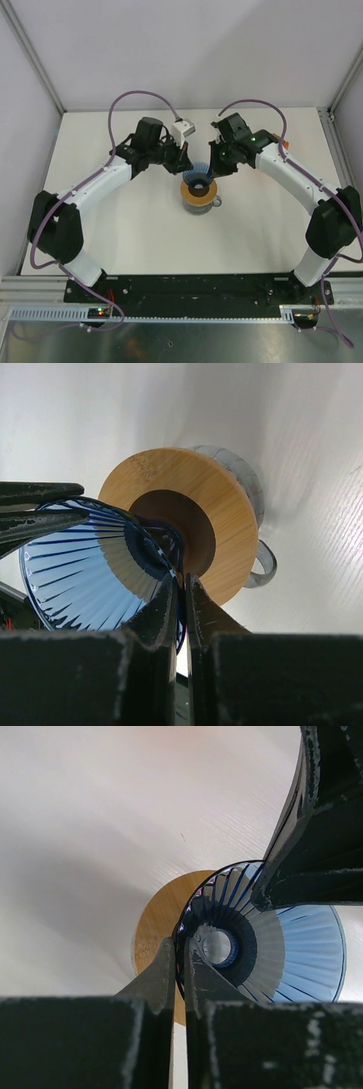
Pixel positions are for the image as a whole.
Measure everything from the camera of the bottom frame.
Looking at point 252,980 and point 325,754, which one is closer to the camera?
point 325,754

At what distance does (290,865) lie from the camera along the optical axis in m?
0.136

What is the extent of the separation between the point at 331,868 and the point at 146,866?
0.220 m

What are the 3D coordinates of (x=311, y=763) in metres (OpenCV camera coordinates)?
(0.038, -0.042, 0.085)

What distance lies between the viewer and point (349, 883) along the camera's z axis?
0.442 feet

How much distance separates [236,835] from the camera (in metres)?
0.353

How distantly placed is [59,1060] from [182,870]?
0.307 metres

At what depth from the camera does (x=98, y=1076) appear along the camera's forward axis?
3.0 cm

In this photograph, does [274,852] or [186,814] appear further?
[186,814]

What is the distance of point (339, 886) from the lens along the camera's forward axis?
0.138m

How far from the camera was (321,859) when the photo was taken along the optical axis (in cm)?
12.9

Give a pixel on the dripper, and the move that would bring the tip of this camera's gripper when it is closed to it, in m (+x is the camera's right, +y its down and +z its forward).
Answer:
(281, 946), offset (0.067, 0.007, 0.047)

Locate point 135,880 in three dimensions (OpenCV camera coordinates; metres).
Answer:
(-0.049, -0.029, 0.319)

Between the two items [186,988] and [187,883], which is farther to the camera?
[187,883]

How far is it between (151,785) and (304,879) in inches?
9.76

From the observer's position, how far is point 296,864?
0.440 feet

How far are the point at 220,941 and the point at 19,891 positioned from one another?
206 millimetres

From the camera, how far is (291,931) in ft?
0.633
